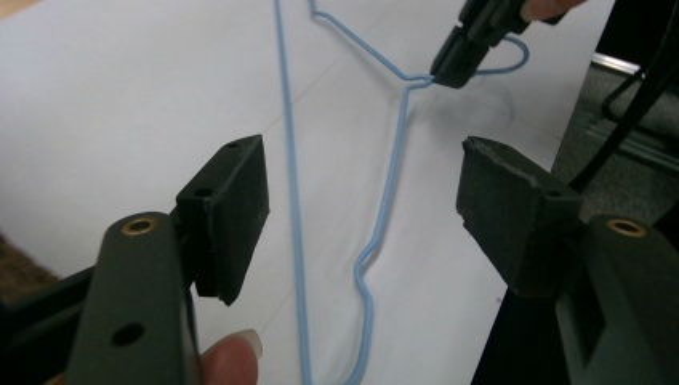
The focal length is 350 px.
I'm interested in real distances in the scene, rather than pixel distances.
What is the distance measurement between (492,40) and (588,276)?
0.652ft

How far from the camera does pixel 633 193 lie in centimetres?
99.9

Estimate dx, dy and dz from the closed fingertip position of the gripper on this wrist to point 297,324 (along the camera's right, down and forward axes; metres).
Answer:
(-0.029, 0.079, 0.087)

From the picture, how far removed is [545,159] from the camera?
0.868 ft

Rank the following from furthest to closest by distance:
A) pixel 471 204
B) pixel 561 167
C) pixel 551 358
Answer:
pixel 561 167 → pixel 551 358 → pixel 471 204

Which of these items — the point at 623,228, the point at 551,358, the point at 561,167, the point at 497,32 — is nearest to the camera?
the point at 623,228

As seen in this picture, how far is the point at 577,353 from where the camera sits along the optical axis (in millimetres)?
68

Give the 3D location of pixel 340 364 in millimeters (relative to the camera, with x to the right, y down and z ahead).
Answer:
(0, 92, 186)

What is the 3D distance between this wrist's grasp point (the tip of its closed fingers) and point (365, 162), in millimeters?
152

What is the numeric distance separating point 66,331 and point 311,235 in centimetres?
16.4

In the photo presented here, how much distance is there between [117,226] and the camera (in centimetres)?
7.5

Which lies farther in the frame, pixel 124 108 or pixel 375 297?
pixel 124 108

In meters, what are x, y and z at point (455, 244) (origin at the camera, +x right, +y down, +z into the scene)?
(0.075, 0.034, 0.225)

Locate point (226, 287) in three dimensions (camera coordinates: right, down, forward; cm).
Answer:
(-2.7, 2.3, 8.4)

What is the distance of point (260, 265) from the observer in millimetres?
213

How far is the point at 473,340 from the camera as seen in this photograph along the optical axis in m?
0.19

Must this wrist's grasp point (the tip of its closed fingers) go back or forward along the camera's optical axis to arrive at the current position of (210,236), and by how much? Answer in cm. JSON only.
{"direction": "back", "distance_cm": 3.0}

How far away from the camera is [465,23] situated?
24.0cm

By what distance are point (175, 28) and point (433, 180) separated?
28.7 centimetres

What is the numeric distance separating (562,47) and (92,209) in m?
0.43

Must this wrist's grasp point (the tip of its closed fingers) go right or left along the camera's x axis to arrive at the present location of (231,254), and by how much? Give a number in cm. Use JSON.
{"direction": "left", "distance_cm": 3.1}

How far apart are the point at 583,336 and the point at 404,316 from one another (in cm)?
14.1

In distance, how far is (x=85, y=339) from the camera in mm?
50

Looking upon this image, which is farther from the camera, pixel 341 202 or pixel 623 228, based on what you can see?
pixel 341 202

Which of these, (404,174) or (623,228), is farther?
(404,174)

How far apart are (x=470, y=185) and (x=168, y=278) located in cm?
8.6

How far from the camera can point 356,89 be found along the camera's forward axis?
0.30 m
